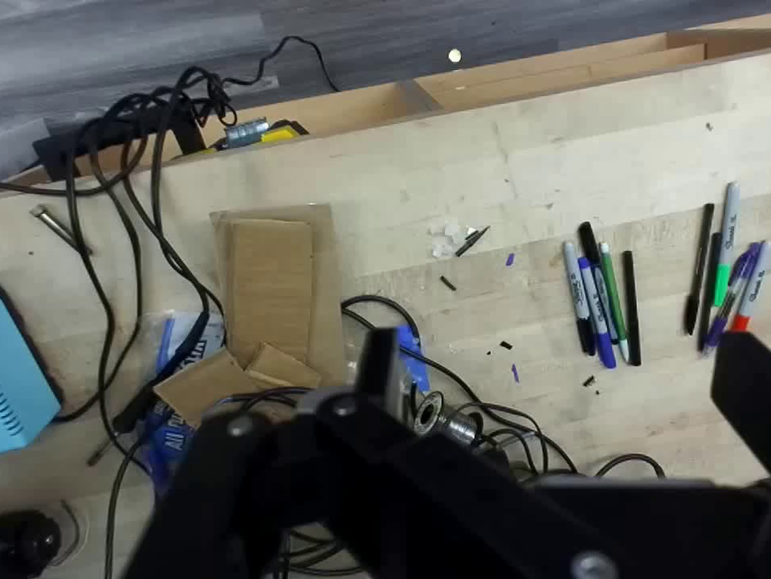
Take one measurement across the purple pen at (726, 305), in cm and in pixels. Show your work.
Real size ~ 13.4 cm
Endpoints: (706, 355), (753, 243)
Size in pixels = sqrt((753 - 706)**2 + (355 - 243)**2) = 121 px
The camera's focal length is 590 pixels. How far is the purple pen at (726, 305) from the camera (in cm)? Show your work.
Depth = focal length * real size / size in pixels = 590 * 13.4 / 121 = 65.3 cm
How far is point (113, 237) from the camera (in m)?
0.530
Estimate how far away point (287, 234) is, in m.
0.521
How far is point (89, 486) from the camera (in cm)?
62.5
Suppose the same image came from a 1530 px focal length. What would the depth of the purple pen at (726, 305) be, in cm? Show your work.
Depth = focal length * real size / size in pixels = 1530 * 13.4 / 121 = 169.4 cm
